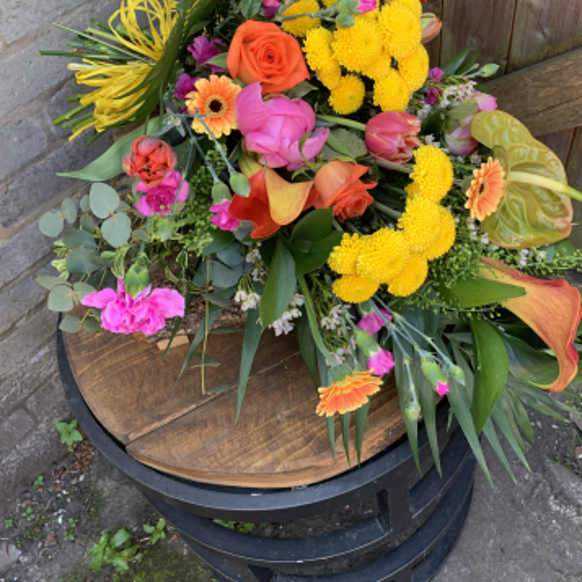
Can u tell how long the pink carnation at (136, 308) is
In cm, please.
Lengthwise, the pink carnation at (136, 308) comes in at around 8.6 centimeters.

Quick one: depth of the black metal barrel at (315, 558)? In cm, please.
Along the camera's viewing axis, the black metal barrel at (315, 558) is 85.9 centimeters out.

For the wooden table top at (211, 418) and the pink carnation at (136, 308), which is farther from the camera?
Between the wooden table top at (211, 418) and the pink carnation at (136, 308), the greater distance from the camera belongs to the wooden table top.

